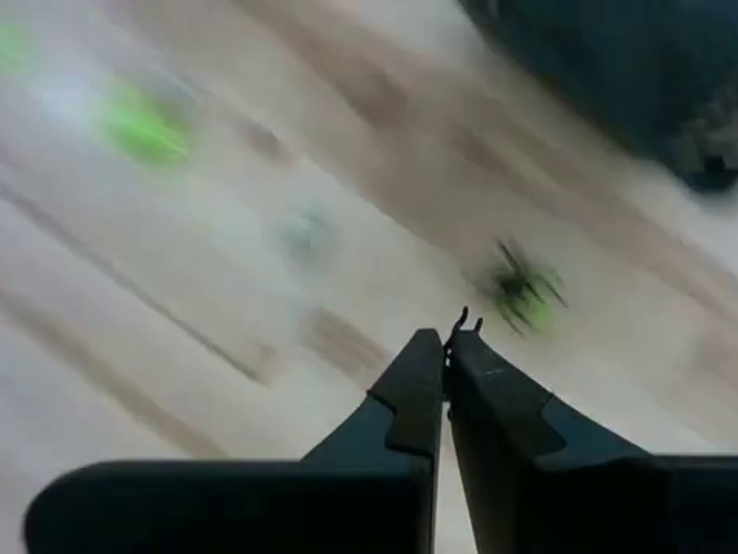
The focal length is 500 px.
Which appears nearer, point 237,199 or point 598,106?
point 598,106

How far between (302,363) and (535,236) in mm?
105

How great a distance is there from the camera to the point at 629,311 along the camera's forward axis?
0.595ft

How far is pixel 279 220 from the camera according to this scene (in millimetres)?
203

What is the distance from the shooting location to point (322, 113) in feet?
0.646

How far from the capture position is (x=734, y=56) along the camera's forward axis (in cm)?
16.5

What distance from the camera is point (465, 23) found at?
18.5cm

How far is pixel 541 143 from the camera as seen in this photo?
0.183 metres

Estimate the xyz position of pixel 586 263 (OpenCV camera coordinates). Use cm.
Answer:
(8.3, -0.5, 18.3)

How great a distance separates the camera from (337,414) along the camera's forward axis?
20.4 cm

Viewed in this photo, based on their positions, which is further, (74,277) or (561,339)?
(74,277)

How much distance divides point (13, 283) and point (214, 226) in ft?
0.312

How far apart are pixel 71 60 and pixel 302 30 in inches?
3.88

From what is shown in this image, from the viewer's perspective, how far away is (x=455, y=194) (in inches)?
7.48

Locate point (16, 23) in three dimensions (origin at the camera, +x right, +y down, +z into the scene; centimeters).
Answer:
(-14.6, -10.5, 21.6)

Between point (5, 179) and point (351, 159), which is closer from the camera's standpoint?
point (351, 159)

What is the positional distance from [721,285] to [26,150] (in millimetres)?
284
